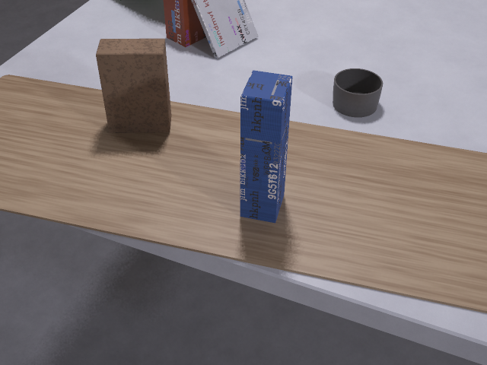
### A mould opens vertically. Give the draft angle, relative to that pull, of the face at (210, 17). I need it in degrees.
31

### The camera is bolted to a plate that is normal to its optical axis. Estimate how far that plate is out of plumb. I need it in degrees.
42

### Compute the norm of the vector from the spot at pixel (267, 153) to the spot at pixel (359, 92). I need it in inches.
10

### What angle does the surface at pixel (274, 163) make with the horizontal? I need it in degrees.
90

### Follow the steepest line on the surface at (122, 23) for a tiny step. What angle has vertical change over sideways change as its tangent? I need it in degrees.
0

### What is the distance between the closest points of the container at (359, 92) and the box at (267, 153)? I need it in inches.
6

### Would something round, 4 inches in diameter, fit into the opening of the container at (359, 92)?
No.

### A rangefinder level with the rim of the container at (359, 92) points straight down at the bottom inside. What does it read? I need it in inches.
1

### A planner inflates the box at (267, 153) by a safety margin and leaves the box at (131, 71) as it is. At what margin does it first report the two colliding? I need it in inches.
5

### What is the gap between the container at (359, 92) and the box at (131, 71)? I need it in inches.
7

